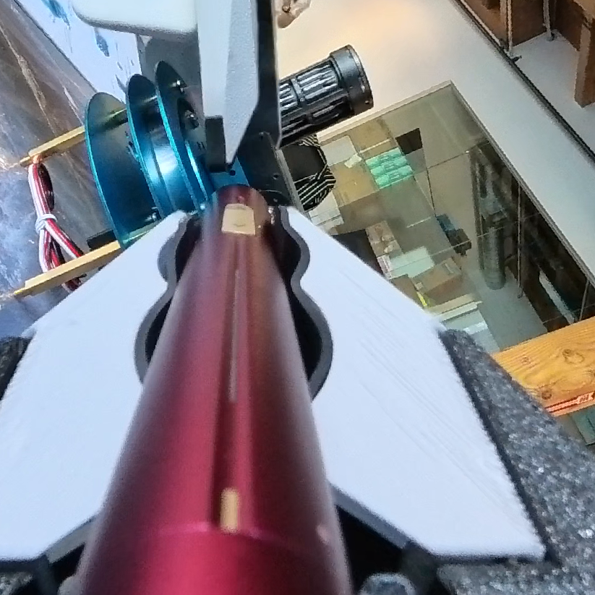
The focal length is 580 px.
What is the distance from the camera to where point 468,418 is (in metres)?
0.082

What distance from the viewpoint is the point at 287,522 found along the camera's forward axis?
0.054 m

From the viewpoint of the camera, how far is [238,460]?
0.058 meters

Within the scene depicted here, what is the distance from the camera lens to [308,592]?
4.9 cm

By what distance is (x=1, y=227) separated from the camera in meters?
0.200

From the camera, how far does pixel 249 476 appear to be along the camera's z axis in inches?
2.23

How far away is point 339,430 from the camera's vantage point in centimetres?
7.9

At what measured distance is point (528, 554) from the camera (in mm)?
67

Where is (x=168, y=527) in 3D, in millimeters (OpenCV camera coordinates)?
(-12, 20, 51)

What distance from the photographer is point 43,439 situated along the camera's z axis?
74 mm

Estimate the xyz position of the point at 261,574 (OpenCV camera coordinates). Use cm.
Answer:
(-0.3, 2.2, 4.8)
